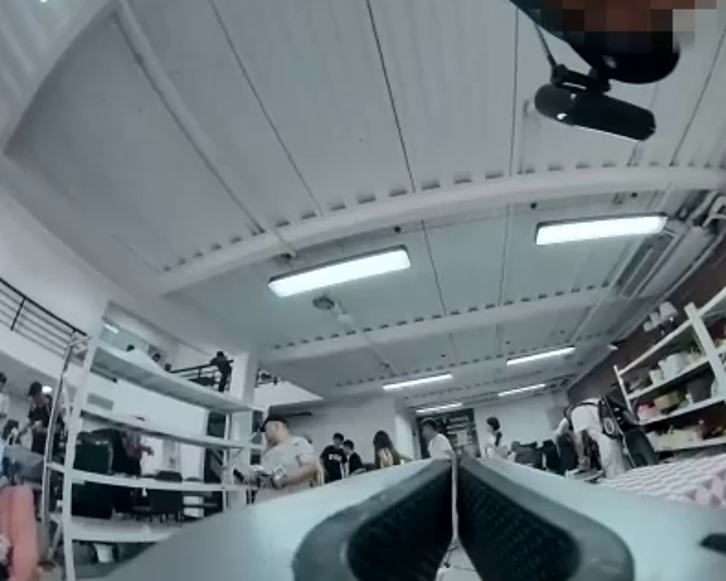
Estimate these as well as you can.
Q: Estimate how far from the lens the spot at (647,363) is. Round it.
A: 2.3 m.
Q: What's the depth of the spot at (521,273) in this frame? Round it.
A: It's about 2.7 m away.
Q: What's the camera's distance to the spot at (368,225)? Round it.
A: It's 2.1 m away.
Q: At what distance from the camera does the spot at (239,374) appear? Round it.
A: The depth is 3.7 m.
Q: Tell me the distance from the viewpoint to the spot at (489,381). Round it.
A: Estimated at 4.5 m.
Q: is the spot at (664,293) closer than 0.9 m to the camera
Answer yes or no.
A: No
